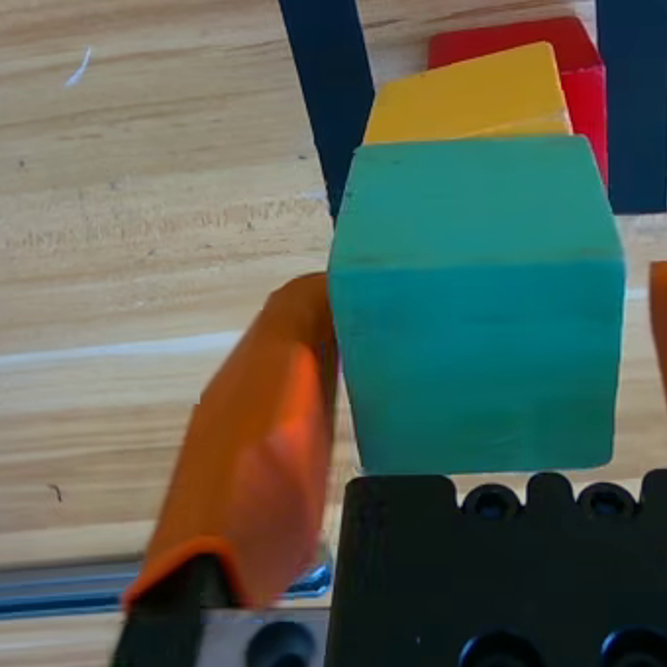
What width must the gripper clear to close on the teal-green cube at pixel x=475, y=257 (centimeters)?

Approximately 3.9 cm.

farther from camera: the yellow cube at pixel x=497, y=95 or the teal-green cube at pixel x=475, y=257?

The yellow cube.

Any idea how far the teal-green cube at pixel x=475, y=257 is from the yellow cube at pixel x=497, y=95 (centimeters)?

Approximately 5.1 cm.

